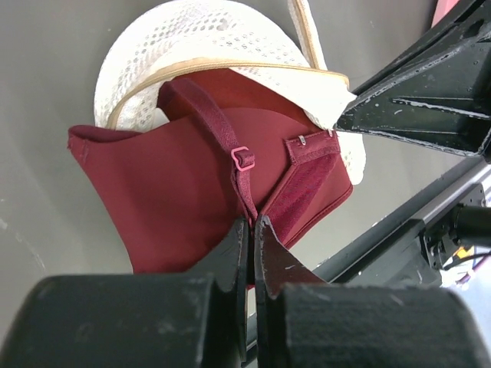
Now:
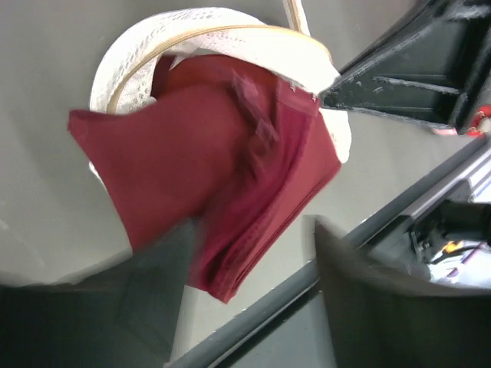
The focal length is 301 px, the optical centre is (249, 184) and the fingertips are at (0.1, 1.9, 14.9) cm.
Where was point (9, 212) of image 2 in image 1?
[8, 210]
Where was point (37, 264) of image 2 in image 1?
[39, 266]
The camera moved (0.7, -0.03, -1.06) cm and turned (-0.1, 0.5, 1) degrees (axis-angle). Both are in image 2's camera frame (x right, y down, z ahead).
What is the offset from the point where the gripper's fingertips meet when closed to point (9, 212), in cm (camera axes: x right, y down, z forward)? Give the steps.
In image 1: (8, 210)
Lens distortion: small
Corrected for the turn = (8, 210) rotated by (0.1, -0.5, -1) degrees = (4, 214)
Disparity in x = 4 - 9 = -5 px, too small to triangulate
Depth ≈ 20.0 cm
Right of the camera ≈ -16.2 cm
Down from the camera ≈ 1.9 cm
From the fingertips = (right, down, depth) - fingertips = (-16.2, 1.9, 20.0) - (0.1, 1.9, 14.9) = (-16.3, 0.0, 5.1) cm
Between the fingers? no
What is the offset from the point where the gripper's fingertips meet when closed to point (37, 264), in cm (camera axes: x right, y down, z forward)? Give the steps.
In image 1: (39, 266)
Lens distortion: small
Corrected for the turn = (39, 266) rotated by (0.1, -0.5, -1) degrees = (37, 270)
Disparity in y = 270 - 264 = 6 px, too small to triangulate
Depth ≈ 20.9 cm
Right of the camera ≈ -14.9 cm
Down from the camera ≈ 5.7 cm
From the fingertips = (right, down, depth) - fingertips = (-14.9, 5.7, 20.9) - (0.1, 1.9, 14.9) = (-15.0, 3.8, 6.0) cm
Between the fingers? no
